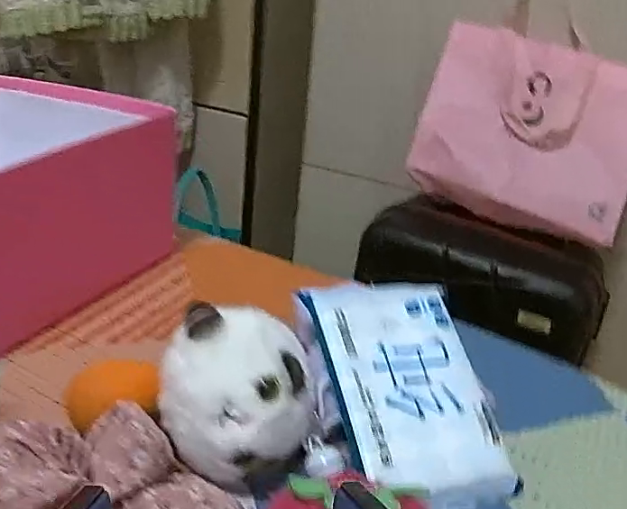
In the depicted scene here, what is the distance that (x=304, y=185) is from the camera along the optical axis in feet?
4.02

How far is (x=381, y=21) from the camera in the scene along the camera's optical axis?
105.5 centimetres

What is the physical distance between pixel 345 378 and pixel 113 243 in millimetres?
195

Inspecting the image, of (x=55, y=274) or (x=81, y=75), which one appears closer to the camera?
(x=55, y=274)

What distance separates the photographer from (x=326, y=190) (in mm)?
1207

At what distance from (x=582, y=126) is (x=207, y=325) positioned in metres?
0.76

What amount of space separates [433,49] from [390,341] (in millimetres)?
821

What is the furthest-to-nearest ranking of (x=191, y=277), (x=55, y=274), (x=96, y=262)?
(x=191, y=277) > (x=96, y=262) > (x=55, y=274)

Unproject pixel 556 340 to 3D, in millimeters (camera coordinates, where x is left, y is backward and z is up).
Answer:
(-330, -862, -106)

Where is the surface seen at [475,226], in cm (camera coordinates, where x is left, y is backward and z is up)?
(-23.4, -95.0, 4.4)

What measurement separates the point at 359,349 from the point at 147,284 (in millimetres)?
184

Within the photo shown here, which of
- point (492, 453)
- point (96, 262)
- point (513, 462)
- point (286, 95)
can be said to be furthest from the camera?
point (286, 95)

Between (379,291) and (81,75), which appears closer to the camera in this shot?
(379,291)

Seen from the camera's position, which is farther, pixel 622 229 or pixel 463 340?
pixel 622 229

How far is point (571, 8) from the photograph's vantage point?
919 mm

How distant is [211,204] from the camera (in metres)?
1.44

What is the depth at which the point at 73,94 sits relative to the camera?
0.48m

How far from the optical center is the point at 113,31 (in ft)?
3.69

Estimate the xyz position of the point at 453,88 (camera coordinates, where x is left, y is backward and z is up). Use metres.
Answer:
(-0.207, -0.950, 0.244)

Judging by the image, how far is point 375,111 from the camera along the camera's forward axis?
1116 millimetres

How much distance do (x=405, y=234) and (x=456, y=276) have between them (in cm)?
9.6

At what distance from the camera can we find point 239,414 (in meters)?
0.26

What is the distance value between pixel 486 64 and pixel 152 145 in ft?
2.16
